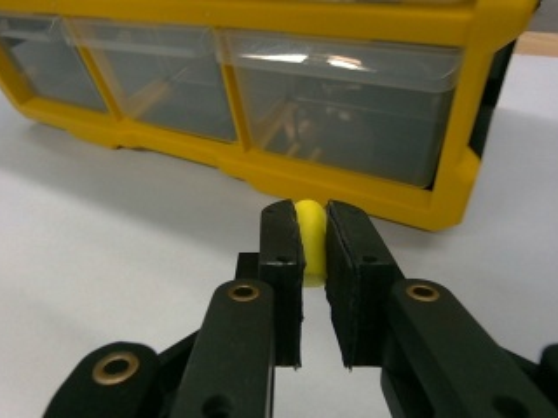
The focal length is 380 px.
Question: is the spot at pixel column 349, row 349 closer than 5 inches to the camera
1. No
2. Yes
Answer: 2.

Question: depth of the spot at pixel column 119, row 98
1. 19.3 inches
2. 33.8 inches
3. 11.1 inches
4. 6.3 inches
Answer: 3.

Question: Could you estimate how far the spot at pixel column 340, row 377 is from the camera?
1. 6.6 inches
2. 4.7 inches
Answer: 1.

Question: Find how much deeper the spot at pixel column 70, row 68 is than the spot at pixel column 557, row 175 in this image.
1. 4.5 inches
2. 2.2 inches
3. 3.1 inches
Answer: 2.

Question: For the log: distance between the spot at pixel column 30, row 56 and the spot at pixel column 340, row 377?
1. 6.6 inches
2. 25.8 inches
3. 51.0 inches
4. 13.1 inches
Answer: 4.

